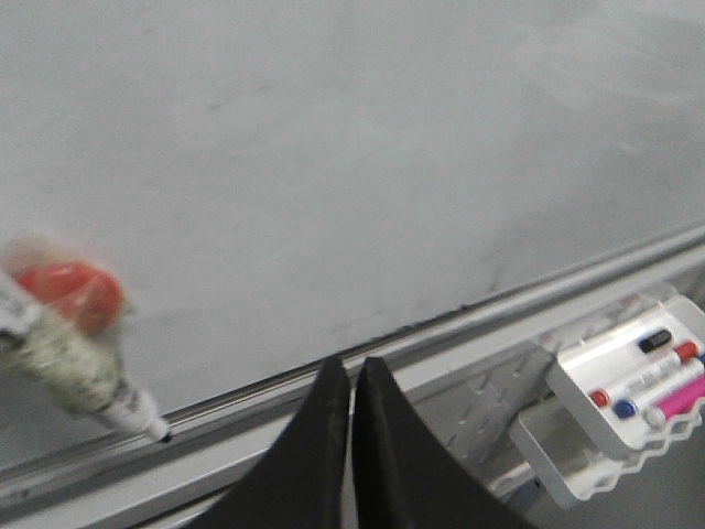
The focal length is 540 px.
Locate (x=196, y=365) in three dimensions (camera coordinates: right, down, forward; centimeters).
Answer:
(-5.7, 4.5, 20.0)

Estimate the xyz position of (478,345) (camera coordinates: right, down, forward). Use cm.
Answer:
(7.9, 6.5, 34.3)

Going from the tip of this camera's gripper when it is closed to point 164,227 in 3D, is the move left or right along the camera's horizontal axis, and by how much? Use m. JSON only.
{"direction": "left", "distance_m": 0.052}

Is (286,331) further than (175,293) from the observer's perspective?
Yes

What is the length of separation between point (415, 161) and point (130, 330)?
11.0cm

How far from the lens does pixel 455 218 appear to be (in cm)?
22.9

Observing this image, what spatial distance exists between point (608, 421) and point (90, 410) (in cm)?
39.4

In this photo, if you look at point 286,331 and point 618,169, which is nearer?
point 286,331

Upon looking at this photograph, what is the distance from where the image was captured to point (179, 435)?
218 millimetres

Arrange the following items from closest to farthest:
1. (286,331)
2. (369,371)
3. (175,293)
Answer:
(369,371) < (175,293) < (286,331)

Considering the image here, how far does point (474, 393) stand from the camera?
0.409 meters

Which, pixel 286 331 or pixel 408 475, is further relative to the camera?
pixel 286 331

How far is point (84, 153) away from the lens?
0.419 feet

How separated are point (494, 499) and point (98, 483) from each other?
221 millimetres

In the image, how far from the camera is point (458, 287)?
27.1 cm

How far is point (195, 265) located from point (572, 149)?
0.171 m

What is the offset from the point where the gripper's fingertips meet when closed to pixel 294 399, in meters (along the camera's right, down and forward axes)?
(-0.027, 0.039, 0.135)

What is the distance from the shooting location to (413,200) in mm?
205

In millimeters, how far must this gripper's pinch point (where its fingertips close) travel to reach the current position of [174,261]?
75

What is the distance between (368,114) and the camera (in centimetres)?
16.6

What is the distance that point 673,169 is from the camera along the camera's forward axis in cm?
31.7

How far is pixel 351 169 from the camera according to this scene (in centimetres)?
17.7

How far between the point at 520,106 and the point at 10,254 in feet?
0.561

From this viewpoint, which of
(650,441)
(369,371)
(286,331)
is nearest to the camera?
(369,371)

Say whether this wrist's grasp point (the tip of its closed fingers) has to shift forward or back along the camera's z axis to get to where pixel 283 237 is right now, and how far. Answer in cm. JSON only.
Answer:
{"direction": "forward", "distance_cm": 6.4}

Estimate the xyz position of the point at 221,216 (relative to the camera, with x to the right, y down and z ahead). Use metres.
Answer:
(-0.039, -0.008, 0.161)
